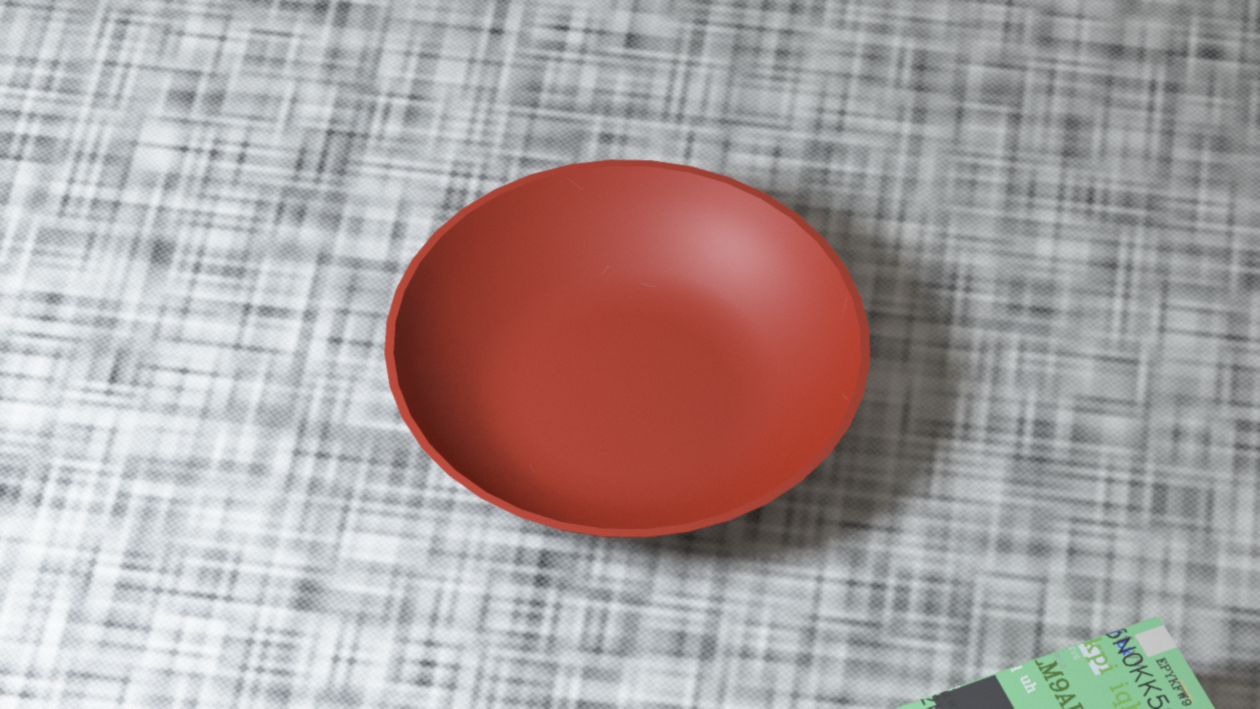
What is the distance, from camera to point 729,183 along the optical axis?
1.436 metres

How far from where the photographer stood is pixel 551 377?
141.8cm

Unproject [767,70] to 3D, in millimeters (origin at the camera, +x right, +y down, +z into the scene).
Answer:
(49, -101, 1512)

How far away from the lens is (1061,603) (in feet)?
4.485

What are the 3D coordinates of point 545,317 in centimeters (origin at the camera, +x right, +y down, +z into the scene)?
(-2.8, -1.3, 143.5)

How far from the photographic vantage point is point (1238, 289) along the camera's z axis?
57.08 inches

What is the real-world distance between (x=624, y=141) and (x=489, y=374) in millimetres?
118

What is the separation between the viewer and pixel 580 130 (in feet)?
4.899

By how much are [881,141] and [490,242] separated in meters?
0.152

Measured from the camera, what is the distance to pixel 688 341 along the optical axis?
1429mm

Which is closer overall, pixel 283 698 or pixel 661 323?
pixel 283 698

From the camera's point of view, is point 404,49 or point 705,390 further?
point 404,49

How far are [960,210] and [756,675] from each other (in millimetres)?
208

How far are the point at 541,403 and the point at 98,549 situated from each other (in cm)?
15.4

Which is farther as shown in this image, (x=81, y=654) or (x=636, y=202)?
(x=636, y=202)

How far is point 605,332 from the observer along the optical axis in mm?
1431

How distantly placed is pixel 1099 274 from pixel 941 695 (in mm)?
209

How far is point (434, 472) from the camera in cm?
139.8

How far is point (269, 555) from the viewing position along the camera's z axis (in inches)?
54.19

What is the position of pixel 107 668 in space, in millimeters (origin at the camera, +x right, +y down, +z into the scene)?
(-165, 100, 1348)

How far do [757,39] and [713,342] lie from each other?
5.67 inches
